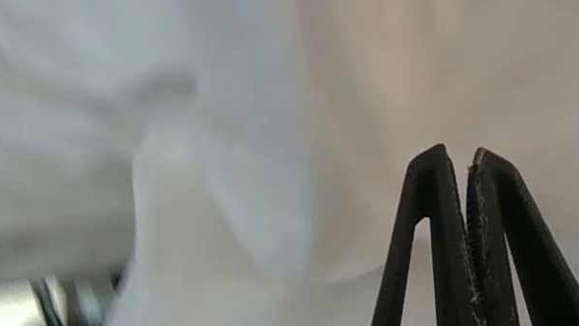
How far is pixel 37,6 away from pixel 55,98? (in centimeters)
3.5
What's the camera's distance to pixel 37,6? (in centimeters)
24.5
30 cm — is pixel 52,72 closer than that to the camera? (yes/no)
Yes.
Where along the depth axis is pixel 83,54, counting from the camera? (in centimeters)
24.5
